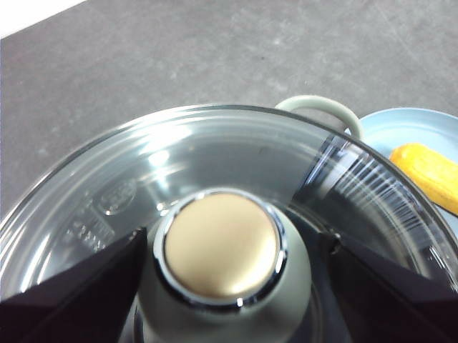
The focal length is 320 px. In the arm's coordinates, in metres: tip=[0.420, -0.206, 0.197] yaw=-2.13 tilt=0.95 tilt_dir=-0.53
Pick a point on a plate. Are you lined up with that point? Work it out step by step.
Plate: pixel (391, 128)
Where the gripper would land if lowered straight down: (236, 249)
Error right in the image ≈ 0.171 m
Error up in the image ≈ 0.202 m
Image right, in the arm's axes = (cos(yaw), sin(yaw)) = (cos(-2.13), sin(-2.13)) = (-0.531, -0.848)
Image up, in the arm's axes = (-sin(yaw), cos(yaw)) = (0.848, -0.531)
Move = error right * image right + error up * image up = 0.171 * (-0.531, -0.848) + 0.202 * (0.848, -0.531) = (0.080, -0.252) m
Target = tip + move = (0.420, -0.206) + (0.080, -0.252) = (0.500, -0.458) m
Length of the move = sqrt(0.080^2 + (-0.252)^2) = 0.264 m
Lined up (within 0.02 m)? 0.264 >= 0.02, so no
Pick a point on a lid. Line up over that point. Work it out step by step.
Lid: pixel (119, 184)
Where the gripper would land if lowered straight down: (236, 249)
Error right in the image ≈ -0.075 m
Error up in the image ≈ 0.063 m
Image right, in the arm's axes = (cos(yaw), sin(yaw)) = (cos(-2.13), sin(-2.13)) = (-0.531, -0.848)
Image up, in the arm's axes = (-sin(yaw), cos(yaw)) = (0.848, -0.531)
Move = error right * image right + error up * image up = -0.075 * (-0.531, -0.848) + 0.063 * (0.848, -0.531) = (0.093, 0.030) m
Target = tip + move = (0.420, -0.206) + (0.093, 0.030) = (0.513, -0.176) m
Length of the move = sqrt(0.093^2 + 0.030^2) = 0.098 m
Lined up to begin with (within 0.02 m)? 0.098 >= 0.02, so no
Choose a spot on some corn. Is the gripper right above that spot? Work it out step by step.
Corn: pixel (430, 169)
Where the gripper would land if lowered straight down: (236, 249)
Error right in the image ≈ 0.180 m
Error up in the image ≈ 0.129 m
Image right, in the arm's axes = (cos(yaw), sin(yaw)) = (cos(-2.13), sin(-2.13)) = (-0.531, -0.848)
Image up, in the arm's axes = (-sin(yaw), cos(yaw)) = (0.848, -0.531)
Move = error right * image right + error up * image up = 0.180 * (-0.531, -0.848) + 0.129 * (0.848, -0.531) = (0.014, -0.221) m
Target = tip + move = (0.420, -0.206) + (0.014, -0.221) = (0.434, -0.427) m
Length of the move = sqrt(0.014^2 + (-0.221)^2) = 0.221 m
Lined up (within 0.02 m)? 0.221 >= 0.02, so no
